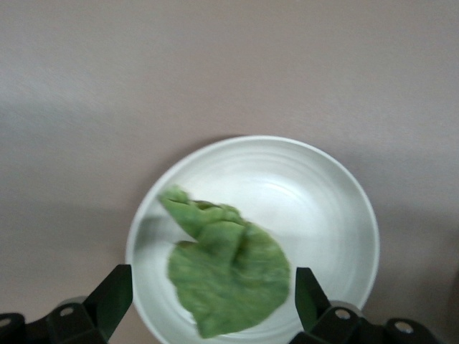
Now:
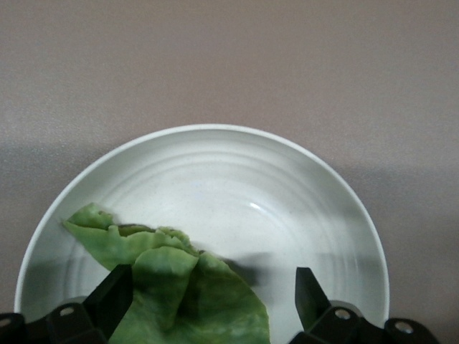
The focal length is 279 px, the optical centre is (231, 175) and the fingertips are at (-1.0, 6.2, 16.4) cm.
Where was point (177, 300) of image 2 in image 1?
[229, 255]
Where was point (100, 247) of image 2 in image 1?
[182, 215]
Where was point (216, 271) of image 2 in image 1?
[258, 237]
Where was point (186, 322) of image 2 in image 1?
[235, 270]
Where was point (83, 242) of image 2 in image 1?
[171, 211]
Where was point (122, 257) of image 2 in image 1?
[196, 223]
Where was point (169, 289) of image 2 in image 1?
[224, 248]
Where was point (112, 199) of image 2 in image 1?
[189, 182]
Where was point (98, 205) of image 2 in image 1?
[180, 186]
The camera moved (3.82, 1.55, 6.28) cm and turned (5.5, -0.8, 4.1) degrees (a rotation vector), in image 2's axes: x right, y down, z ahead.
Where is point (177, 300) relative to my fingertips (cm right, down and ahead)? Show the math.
In image 1: (229, 255)
Lens distortion: small
Without the rotation = (229, 255) rotated by (-5.5, 0.8, -4.1) degrees = (240, 285)
Shift in x = 240 - 177 = 63 px
Pixels from centre = 240 - 231 = 9 px
Depth = (focal length · move right - pixels from centre · move ahead) / shift = (279 · 3.82 - 9 · 6.28) / 63 = (1065.78 - 56.52) / 63 = 1009.26 / 63 = 16.0 cm
Right of the camera = (x - centre x) · depth / focal length = (177 - 231) · 16.0 / 279 = -3.1 cm
Down from the camera = (y - centre y) · depth / focal length = (300 - 175) · 16.0 / 279 = 7.2 cm
Offset = (right, down, depth) - fingertips = (-3.1, 7.2, 16.0) - (-1.0, 6.2, 16.4) = (-2.1, 1.0, -0.4) cm
Would closing now pinch that exact spot? maybe
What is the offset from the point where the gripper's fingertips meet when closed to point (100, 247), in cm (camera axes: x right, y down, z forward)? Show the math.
In image 1: (182, 215)
Lens distortion: small
Without the rotation = (182, 215) rotated by (-5.5, 0.8, -4.1) degrees = (189, 246)
Shift in x = 189 - 100 = 89 px
Pixels from centre = 189 - 231 = -42 px
Depth = (focal length · move right - pixels from centre · move ahead) / shift = (279 · 3.82 - (-42) · 6.28) / 89 = (1065.78 - (-263.76)) / 89 = 1329.54 / 89 = 14.9 cm
Right of the camera = (x - centre x) · depth / focal length = (100 - 231) · 14.9 / 279 = -7.0 cm
Down from the camera = (y - centre y) · depth / focal length = (247 - 175) · 14.9 / 279 = 3.8 cm
Offset = (right, down, depth) - fingertips = (-7.0, 3.8, 14.9) - (-1.0, 6.2, 16.4) = (-6.0, -2.4, -1.5) cm
Would closing now pinch that exact spot? no
